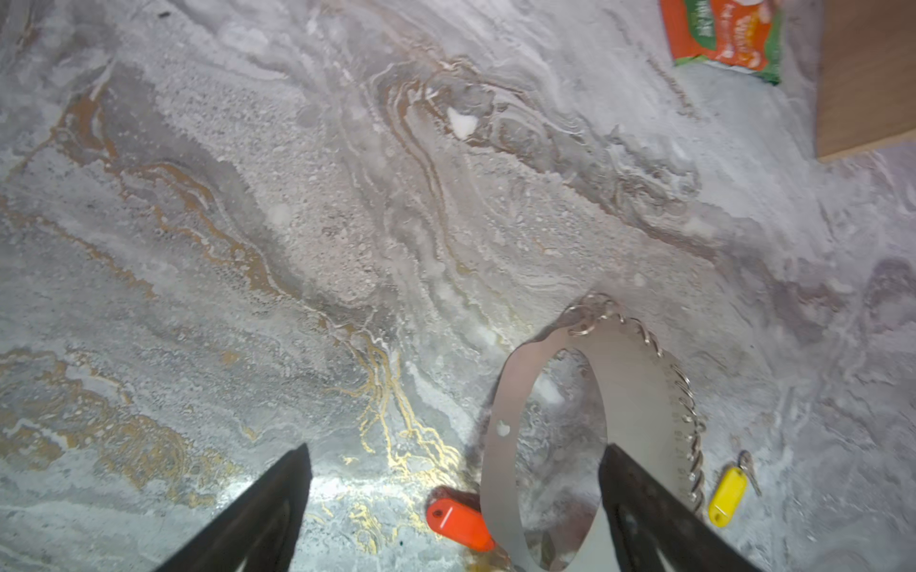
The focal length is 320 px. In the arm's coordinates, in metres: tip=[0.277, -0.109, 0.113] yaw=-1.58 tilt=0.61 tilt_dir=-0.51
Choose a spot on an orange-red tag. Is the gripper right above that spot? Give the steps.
Orange-red tag: at (453, 519)
Spot straight below the gripper: (395, 382)
Gap right in the image ≈ 0.034 m
Gap up in the image ≈ -0.077 m
Image right, in the arm's axes = (cos(yaw), sin(yaw)) = (cos(-1.58), sin(-1.58)) = (-0.009, -1.000)
Image up, in the arm's axes = (-sin(yaw), cos(yaw)) = (1.000, -0.009)
Move = gap right × image right + gap up × image up = 0.034 × (-0.009, -1.000) + (-0.077) × (1.000, -0.009) = (-0.077, -0.033) m
Goal = tip + move = (0.277, -0.109) + (-0.077, -0.033) = (0.200, -0.142) m
Length of the move = √((-0.077)² + (-0.033)²) = 0.084 m
Lined up (within 0.02 m)? 0.084 ≥ 0.02, so no
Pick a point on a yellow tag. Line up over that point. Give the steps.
Yellow tag: at (723, 505)
Spot straight below the gripper: (395, 382)
Gap right in the image ≈ 0.270 m
Gap up in the image ≈ -0.114 m
Image right, in the arm's axes = (cos(yaw), sin(yaw)) = (cos(-1.58), sin(-1.58)) = (-0.009, -1.000)
Image up, in the arm's axes = (-sin(yaw), cos(yaw)) = (1.000, -0.009)
Move = gap right × image right + gap up × image up = 0.270 × (-0.009, -1.000) + (-0.114) × (1.000, -0.009) = (-0.116, -0.269) m
Goal = tip + move = (0.277, -0.109) + (-0.116, -0.269) = (0.161, -0.378) m
Length of the move = √((-0.116)² + (-0.269)²) = 0.293 m
Lined up to begin with (within 0.02 m)? 0.293 ≥ 0.02, so no
